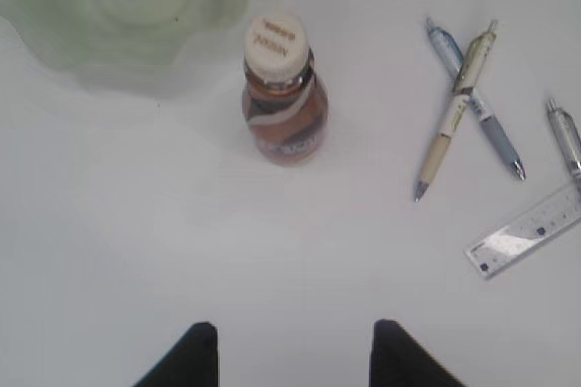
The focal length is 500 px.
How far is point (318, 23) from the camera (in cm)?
41.3
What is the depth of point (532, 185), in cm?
39.0
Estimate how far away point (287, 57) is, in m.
0.242
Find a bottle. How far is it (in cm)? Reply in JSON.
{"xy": [285, 95], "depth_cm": 27.4}
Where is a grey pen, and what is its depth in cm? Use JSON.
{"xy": [442, 41], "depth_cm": 39.6}
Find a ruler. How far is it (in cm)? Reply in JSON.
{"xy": [562, 210], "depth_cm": 38.4}
